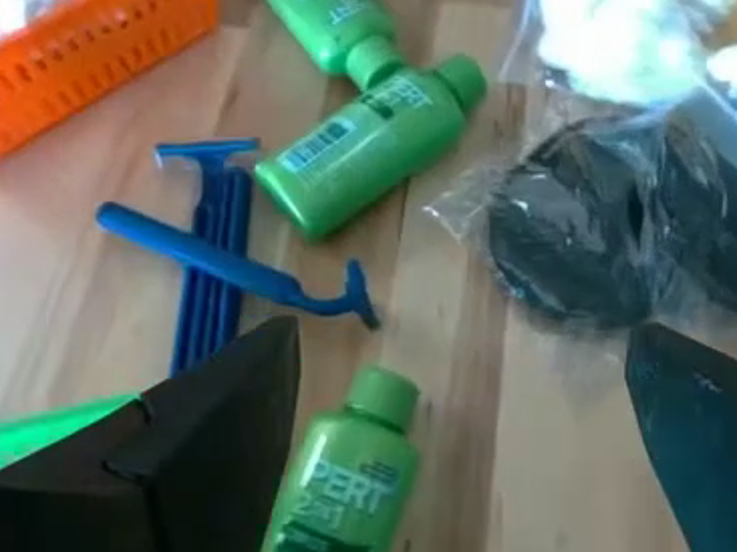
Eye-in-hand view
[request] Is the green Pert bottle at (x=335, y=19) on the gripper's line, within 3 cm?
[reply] No.
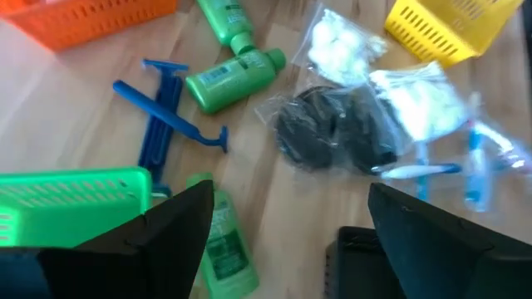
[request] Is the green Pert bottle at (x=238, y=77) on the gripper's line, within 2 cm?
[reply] No.
